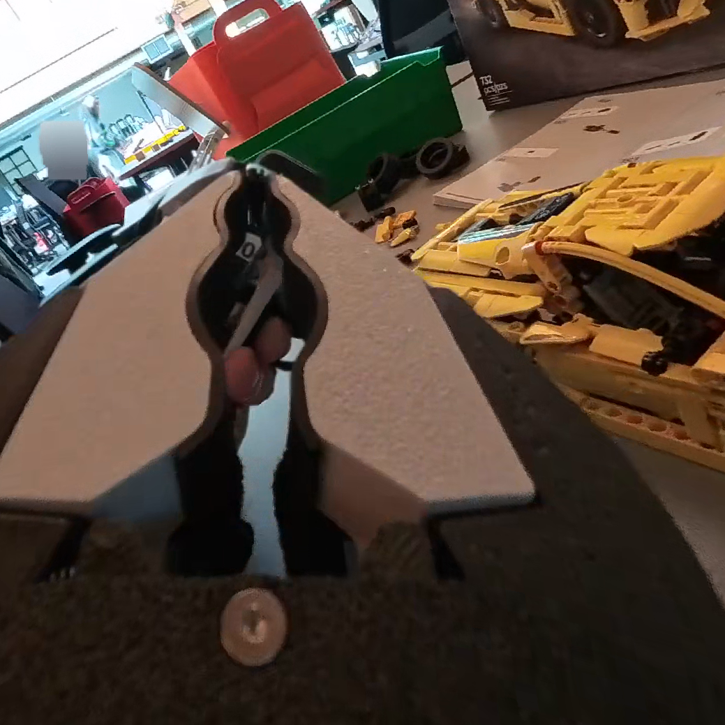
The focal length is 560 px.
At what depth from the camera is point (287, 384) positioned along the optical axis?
38.0cm

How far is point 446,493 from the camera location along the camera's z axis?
72 millimetres

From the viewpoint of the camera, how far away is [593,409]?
246 millimetres

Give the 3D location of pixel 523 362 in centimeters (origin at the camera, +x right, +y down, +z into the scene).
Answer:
(2.2, -0.2, 8.9)

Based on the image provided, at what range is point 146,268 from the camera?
3.67 inches

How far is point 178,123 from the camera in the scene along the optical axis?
4.018 m

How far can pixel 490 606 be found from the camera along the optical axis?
6.0 centimetres

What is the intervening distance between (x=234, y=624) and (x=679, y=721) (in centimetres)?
3.8

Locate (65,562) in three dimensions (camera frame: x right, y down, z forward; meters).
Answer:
(-0.032, 0.020, 0.061)

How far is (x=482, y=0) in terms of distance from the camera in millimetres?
572

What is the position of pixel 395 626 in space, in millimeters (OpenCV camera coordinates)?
(2, 22, 57)

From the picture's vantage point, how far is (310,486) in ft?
0.257

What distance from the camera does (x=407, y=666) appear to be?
0.055 meters
